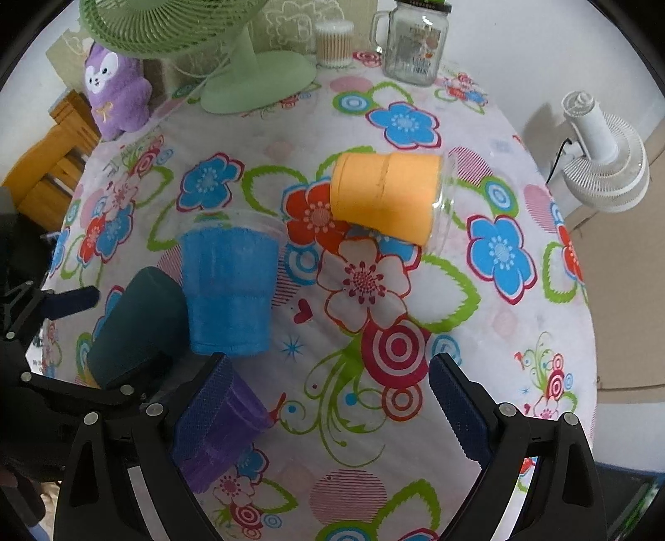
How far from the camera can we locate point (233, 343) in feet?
0.44

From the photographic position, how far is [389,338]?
176 mm

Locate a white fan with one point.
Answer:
(607, 162)

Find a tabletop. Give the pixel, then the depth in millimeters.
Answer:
(491, 333), 172 millimeters

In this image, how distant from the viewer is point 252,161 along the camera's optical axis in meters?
0.23

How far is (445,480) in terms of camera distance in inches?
5.53

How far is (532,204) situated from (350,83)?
0.28 m

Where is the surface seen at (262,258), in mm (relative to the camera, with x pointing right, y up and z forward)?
(-39, 15, 144)

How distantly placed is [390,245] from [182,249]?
0.494 ft

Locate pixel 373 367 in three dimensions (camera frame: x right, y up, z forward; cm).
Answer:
(3.0, -5.8, 17.1)

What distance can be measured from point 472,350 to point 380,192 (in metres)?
0.13

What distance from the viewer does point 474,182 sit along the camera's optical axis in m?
0.21

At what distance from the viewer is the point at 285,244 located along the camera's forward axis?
0.20m

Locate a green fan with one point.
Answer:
(233, 63)

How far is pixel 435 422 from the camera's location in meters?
0.16

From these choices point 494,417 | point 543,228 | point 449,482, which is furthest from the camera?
point 543,228

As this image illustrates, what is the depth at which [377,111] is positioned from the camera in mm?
246

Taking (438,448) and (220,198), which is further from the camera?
(220,198)

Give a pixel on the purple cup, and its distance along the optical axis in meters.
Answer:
(233, 420), 0.117 meters

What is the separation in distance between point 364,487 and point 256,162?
30.1 centimetres

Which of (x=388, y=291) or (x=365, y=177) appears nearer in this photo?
(x=365, y=177)
